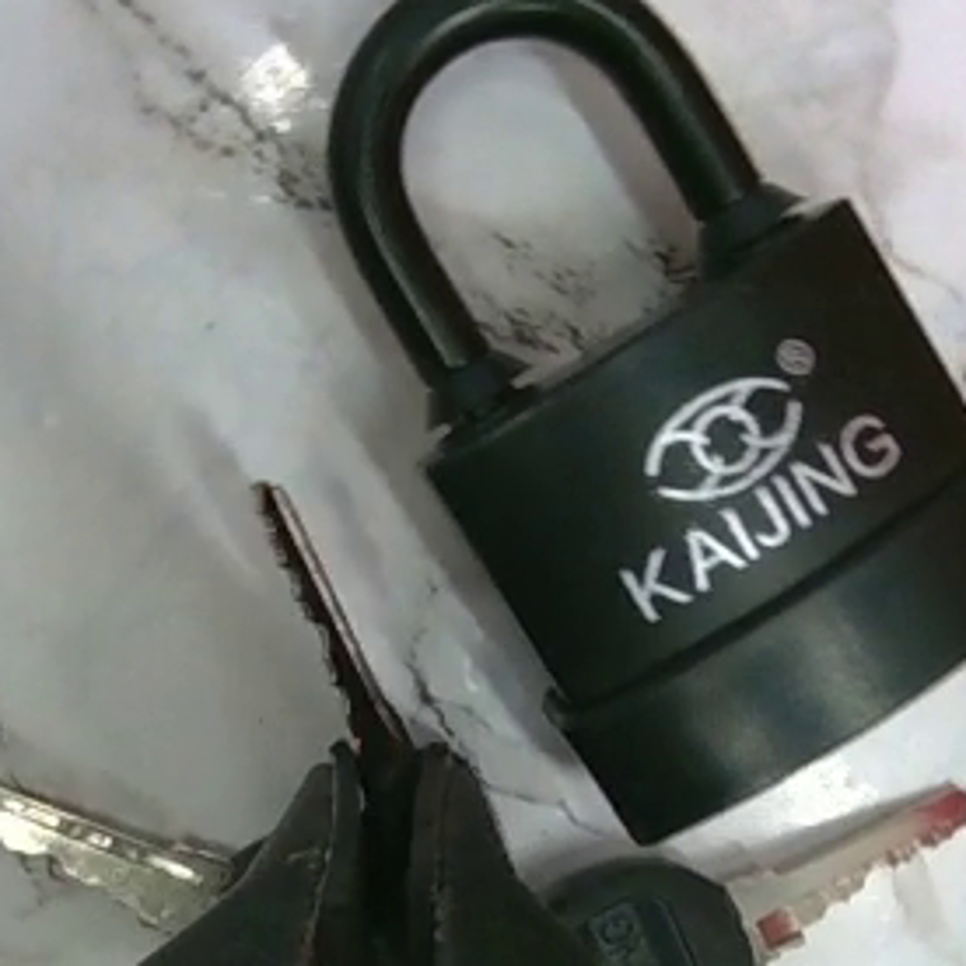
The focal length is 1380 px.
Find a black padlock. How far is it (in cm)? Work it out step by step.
Location: (750, 526)
Edges: (394, 7), (877, 720)
Apparent size = √((877 − 394)² + (720 − 7)²) = 861 px
Real size ≈ 8.7 cm
Distance = focal length × real size ÷ apparent size = 1380 × 8.7 ÷ 861 = 13.9 cm
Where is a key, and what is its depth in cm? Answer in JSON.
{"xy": [159, 880], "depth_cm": 16.5}
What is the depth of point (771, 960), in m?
0.177
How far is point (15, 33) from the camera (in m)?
0.146
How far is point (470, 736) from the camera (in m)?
0.167
